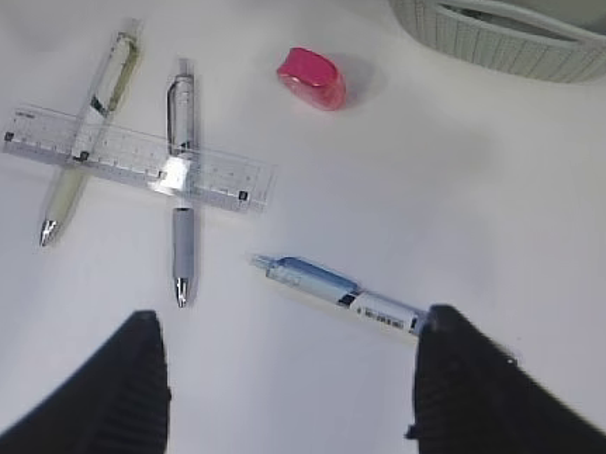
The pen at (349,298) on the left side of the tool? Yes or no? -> no
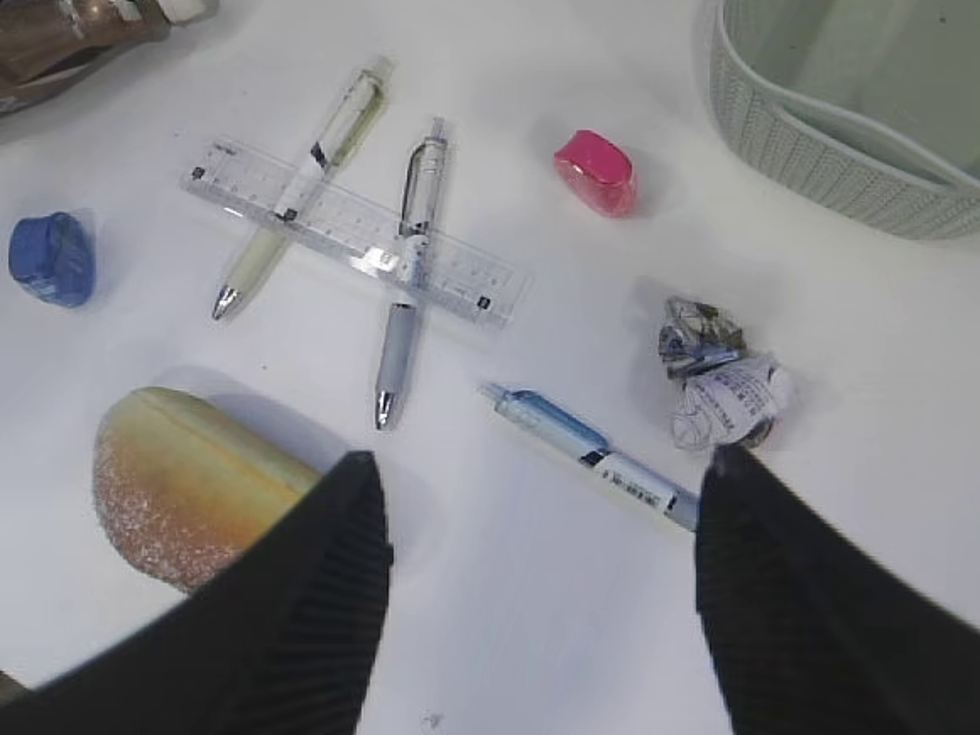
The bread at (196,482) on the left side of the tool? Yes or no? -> yes
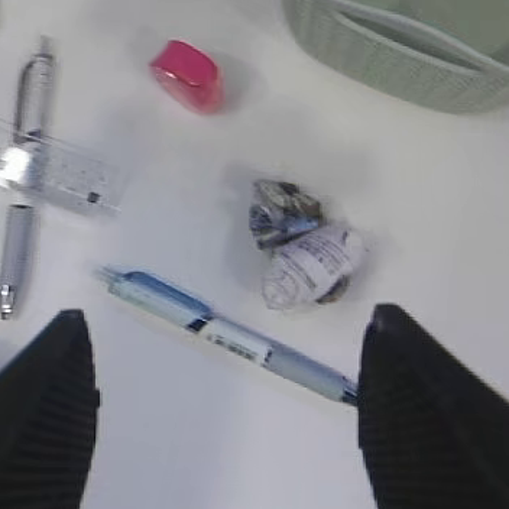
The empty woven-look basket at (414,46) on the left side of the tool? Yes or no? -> no
